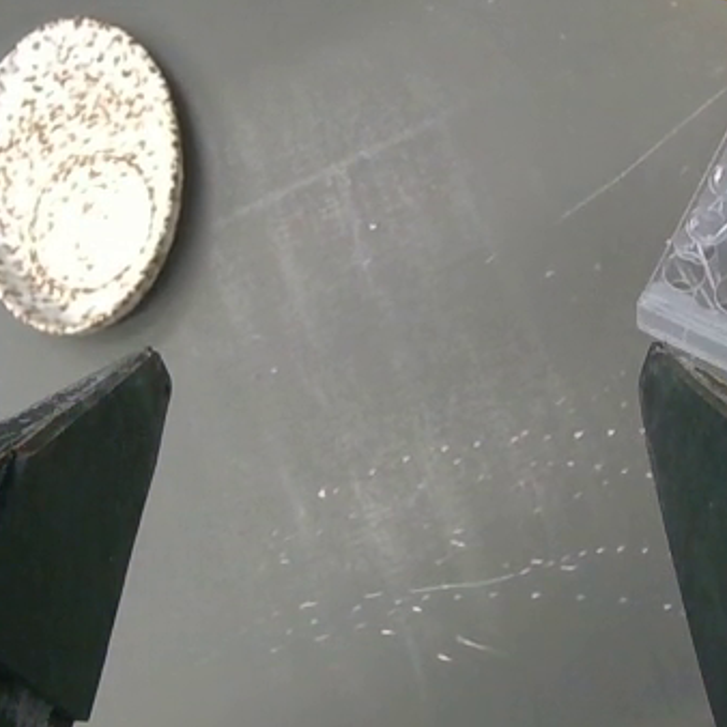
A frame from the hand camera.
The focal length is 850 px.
which way should the round speckled plate at pixel (x=72, y=158) move sideways to be horizontally centered in the image? one word please.
right
Would a 12 inches advance of the gripper push its fingertips past the spot where they're even with the round speckled plate at pixel (x=72, y=158)? Return a boolean.
true
